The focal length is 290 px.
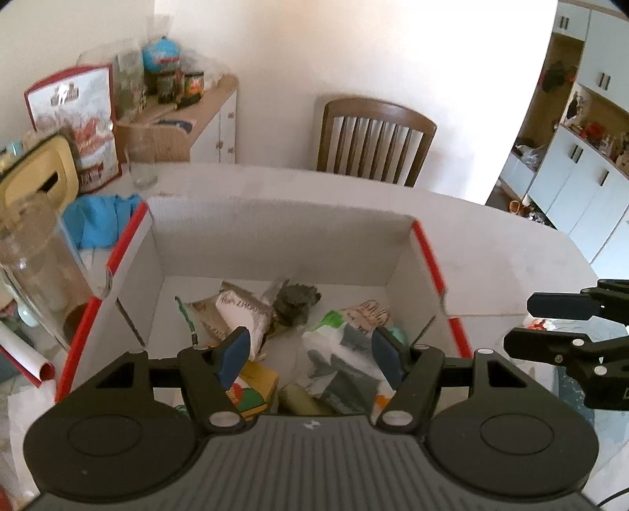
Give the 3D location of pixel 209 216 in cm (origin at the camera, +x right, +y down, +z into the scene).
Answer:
(-9.8, -4.4, 26.8)

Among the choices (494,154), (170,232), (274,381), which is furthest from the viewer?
(494,154)

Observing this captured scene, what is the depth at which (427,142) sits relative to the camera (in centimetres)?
100.1

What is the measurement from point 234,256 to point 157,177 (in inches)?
10.84

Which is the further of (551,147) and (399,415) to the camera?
(551,147)

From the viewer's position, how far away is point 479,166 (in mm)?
1195

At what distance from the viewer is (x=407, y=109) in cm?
94.2

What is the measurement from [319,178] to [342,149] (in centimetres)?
62.5

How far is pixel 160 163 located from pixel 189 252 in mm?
311

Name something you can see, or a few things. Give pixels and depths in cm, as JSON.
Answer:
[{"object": "box", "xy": [275, 232], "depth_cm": 28.8}, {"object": "packets", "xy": [338, 354], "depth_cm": 21.6}]

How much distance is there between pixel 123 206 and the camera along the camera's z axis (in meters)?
0.340

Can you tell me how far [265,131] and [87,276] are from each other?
1027mm

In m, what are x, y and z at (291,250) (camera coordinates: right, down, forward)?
(-0.021, -0.013, 0.304)

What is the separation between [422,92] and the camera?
959 mm

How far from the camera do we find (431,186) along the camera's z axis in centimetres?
127.8

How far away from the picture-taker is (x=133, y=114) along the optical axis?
56.1cm

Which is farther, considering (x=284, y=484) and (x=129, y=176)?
(x=129, y=176)

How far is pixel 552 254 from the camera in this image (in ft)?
1.607
